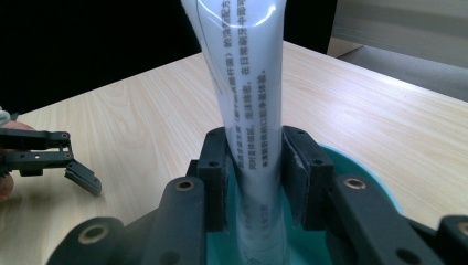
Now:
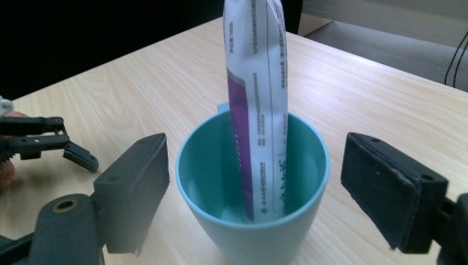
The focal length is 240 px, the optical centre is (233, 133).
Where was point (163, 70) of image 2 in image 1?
[185, 87]
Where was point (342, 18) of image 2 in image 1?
[374, 42]
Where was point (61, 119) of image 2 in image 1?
[67, 135]
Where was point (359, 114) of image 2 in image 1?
[411, 151]
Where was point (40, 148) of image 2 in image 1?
[40, 165]
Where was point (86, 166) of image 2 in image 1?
[88, 188]
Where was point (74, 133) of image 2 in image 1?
[84, 149]
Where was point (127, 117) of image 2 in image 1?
[141, 136]
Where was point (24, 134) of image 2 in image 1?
[27, 148]
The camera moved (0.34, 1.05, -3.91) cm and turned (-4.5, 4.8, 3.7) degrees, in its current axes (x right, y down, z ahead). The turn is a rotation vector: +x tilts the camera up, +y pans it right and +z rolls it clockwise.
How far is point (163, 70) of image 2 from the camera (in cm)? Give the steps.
Same point in image 1: (185, 87)
Lens distortion: small
With the camera's turn undone = (185, 87) rotated by (4.5, -4.8, -3.7) degrees = (159, 70)
Shift in x = 159 − 163 = -4 px, too small to triangulate
Estimated depth ≈ 43.6 cm
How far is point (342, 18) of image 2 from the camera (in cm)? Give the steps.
Same point in image 1: (374, 42)
Lens distortion: small
With the camera's turn undone = (374, 42) rotated by (4.5, -4.8, -3.7) degrees = (346, 16)
Shift in x = 346 − 342 = 4 px, too small to triangulate
Estimated depth ≈ 147.0 cm
